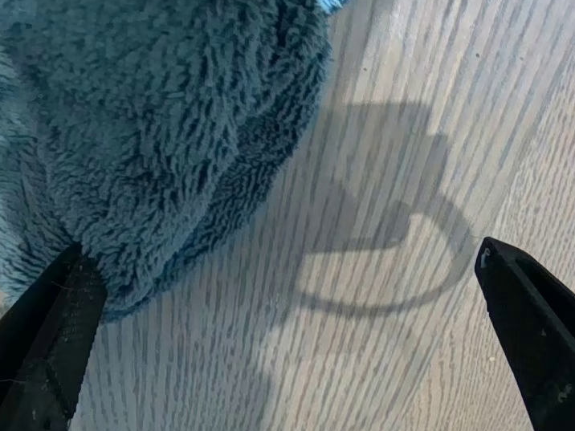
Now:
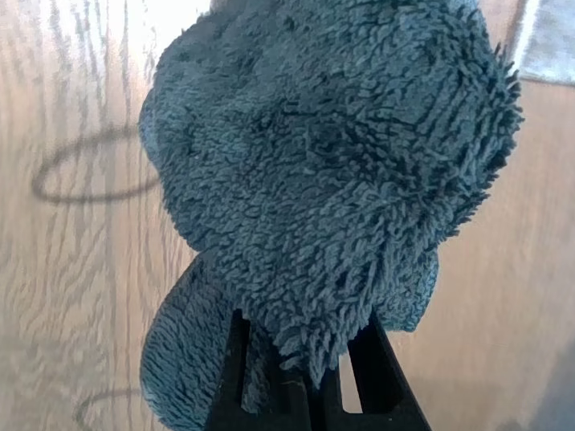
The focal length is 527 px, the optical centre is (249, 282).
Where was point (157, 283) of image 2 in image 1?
out of view
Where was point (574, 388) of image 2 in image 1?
out of view
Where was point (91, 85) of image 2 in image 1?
out of view
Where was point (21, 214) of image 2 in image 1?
out of view
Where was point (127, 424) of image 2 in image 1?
out of view
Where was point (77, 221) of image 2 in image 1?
out of view
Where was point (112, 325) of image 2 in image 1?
out of view
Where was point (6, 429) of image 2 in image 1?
out of view
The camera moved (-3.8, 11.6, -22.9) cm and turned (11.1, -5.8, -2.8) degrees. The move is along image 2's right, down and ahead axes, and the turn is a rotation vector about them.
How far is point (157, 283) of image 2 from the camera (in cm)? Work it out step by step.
Match in image 1: out of view, so can't triangulate
Depth by eye ~ 45.3 cm
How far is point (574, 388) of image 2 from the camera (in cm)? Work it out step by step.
Match in image 1: out of view, so can't triangulate
Depth by eye ~ 51.6 cm
